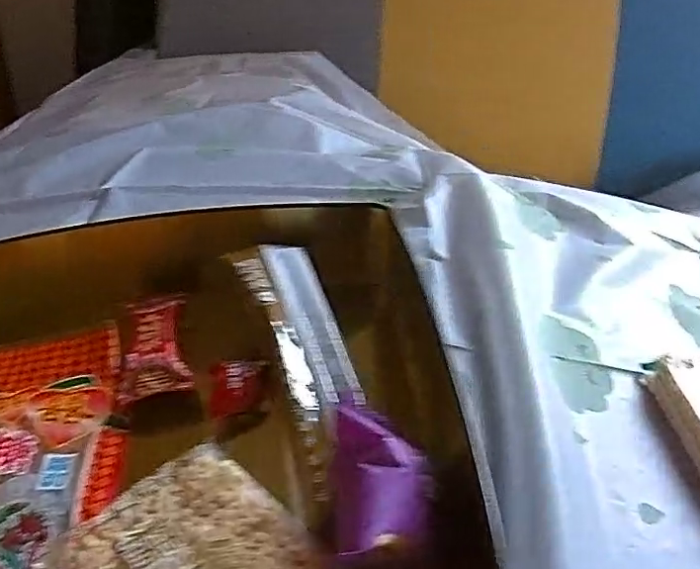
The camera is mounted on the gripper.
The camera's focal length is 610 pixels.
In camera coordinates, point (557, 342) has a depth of 0.314 m.
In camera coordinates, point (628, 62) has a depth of 0.904 m.
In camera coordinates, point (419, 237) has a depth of 0.385 m.
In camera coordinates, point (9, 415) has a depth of 0.239 m.
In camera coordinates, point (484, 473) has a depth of 0.172 m.
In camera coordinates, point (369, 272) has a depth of 0.332 m.
